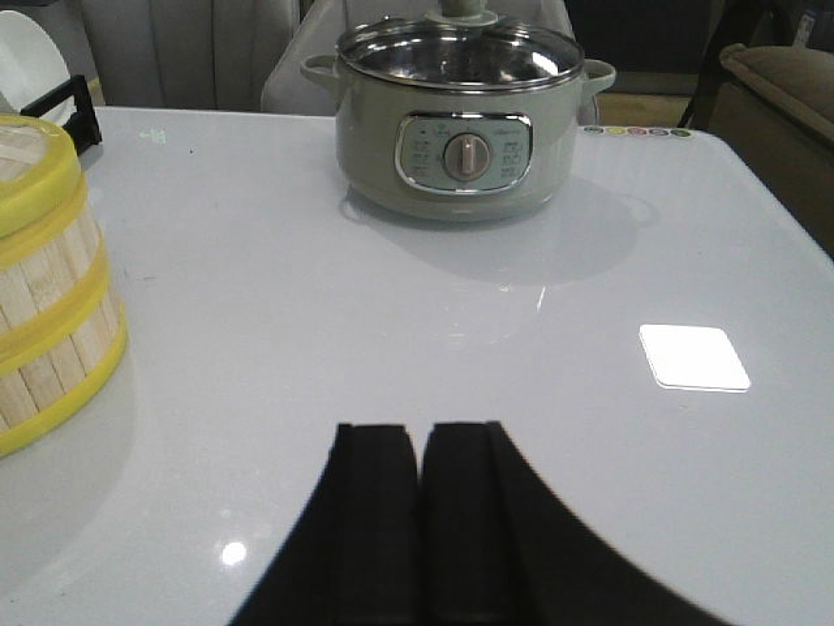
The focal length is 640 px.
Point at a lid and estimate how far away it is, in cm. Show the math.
Position in the image: (412, 61)
Endpoints: (340, 56), (583, 53)
Size in pixels = √((583 − 340)² + (56 − 53)²) = 243 px
Real size ≈ 23.2 cm
Distance = focal length × real size ÷ size in pixels = 640 × 23.2 ÷ 243 = 61.1 cm
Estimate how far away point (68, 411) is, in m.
0.411
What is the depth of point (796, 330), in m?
0.515
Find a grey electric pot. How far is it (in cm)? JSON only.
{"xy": [459, 104], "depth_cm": 53.9}
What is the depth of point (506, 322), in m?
0.505
